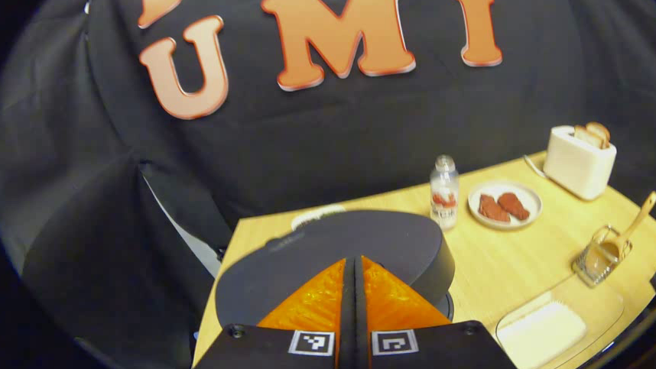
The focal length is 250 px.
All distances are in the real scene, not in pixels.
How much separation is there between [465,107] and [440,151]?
16.6cm

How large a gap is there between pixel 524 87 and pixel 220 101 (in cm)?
91.4

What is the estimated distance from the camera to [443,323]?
2.97 inches

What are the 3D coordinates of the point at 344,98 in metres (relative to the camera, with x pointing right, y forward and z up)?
(0.038, 0.564, 0.238)

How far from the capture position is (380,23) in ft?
1.456

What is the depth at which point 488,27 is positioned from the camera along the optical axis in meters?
0.428

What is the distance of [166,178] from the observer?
0.752 m

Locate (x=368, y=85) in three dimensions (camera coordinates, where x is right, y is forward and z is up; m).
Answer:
(0.097, 0.543, 0.272)

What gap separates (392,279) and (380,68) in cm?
55.1

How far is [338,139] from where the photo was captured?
2.071ft

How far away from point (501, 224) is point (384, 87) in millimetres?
461

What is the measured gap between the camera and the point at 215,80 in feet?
1.751

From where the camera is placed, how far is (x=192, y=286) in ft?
2.729

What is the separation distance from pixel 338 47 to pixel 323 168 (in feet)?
1.212

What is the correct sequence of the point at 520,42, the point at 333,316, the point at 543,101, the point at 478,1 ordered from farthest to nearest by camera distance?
1. the point at 543,101
2. the point at 520,42
3. the point at 478,1
4. the point at 333,316

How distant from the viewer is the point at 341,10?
1.395 feet

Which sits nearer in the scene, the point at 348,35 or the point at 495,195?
the point at 348,35

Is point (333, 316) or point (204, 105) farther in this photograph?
point (204, 105)

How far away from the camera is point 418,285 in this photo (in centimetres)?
14.1

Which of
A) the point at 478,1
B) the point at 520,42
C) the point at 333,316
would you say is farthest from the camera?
the point at 520,42

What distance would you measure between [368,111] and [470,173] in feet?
1.263

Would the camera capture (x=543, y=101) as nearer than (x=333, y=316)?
No

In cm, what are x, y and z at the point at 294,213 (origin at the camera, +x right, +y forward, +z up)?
(-9.5, 69.0, -9.5)
